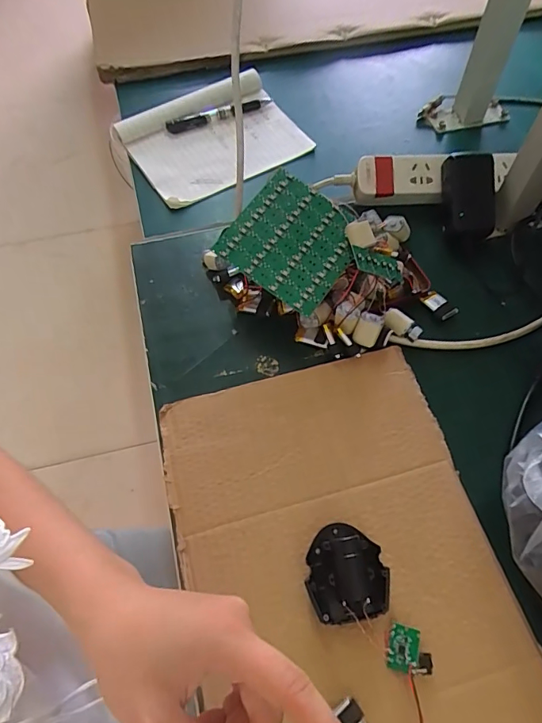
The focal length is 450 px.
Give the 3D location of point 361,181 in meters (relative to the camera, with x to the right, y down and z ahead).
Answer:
(0.096, -0.190, 0.471)

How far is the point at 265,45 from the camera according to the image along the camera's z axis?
658mm

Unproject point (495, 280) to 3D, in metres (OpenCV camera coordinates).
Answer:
(0.220, -0.079, 0.437)

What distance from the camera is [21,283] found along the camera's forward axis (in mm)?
1517

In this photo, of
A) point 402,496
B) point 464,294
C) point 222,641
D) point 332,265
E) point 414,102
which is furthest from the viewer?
point 414,102

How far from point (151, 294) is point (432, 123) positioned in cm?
42.6

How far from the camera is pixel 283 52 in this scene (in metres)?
0.648

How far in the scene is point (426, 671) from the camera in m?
0.278

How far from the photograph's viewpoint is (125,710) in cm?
20.6

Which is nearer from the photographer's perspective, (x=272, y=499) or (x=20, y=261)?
(x=272, y=499)

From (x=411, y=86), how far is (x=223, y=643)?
2.341ft

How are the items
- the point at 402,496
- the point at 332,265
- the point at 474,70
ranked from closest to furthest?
the point at 402,496 < the point at 332,265 < the point at 474,70

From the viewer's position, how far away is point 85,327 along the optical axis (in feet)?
4.629

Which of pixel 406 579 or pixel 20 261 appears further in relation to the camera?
pixel 20 261

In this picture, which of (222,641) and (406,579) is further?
(406,579)

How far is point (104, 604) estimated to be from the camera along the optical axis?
23.8 cm

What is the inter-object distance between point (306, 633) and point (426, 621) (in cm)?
8.0

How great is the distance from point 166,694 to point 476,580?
21.1 cm

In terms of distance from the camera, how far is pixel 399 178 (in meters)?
0.470

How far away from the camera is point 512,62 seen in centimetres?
64.8

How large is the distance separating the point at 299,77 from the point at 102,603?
26.26 inches

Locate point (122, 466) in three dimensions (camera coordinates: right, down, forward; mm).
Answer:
(-380, 269, 1142)

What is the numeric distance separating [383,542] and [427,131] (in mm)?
508
